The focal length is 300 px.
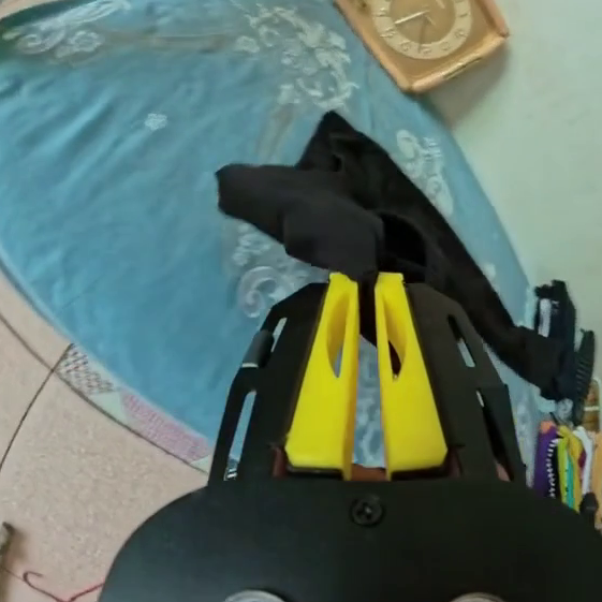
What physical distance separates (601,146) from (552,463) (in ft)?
3.838

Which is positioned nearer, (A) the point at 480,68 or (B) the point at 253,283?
(B) the point at 253,283

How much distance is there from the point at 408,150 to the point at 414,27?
1.307ft

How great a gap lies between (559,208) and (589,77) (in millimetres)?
502

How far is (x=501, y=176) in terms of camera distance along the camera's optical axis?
2.803ft

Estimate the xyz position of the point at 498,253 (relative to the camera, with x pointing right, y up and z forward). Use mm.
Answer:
(669, 159, 869)

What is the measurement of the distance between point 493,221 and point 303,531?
112.7cm

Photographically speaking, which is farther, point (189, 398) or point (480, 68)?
point (480, 68)

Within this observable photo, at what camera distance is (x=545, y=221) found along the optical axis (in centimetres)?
86.8

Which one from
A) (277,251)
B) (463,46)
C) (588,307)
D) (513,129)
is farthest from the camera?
(588,307)

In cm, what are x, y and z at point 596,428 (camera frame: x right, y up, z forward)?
(170.0, -82.7, 112.2)

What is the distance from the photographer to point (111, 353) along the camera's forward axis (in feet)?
0.849

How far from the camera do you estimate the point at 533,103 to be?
61.1cm

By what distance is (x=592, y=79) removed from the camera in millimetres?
437

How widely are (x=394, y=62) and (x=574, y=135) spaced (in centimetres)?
63.5

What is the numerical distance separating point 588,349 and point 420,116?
1275mm

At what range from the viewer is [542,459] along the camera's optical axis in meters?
0.799

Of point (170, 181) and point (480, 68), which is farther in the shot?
point (480, 68)

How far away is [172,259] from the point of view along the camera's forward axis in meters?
0.294

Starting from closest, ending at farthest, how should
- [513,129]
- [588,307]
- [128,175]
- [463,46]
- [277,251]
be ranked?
1. [128,175]
2. [277,251]
3. [463,46]
4. [513,129]
5. [588,307]

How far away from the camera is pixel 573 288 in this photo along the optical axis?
3.239ft

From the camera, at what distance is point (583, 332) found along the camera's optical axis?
1015 mm

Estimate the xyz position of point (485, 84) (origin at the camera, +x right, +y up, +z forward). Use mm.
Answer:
(540, 681, 659)
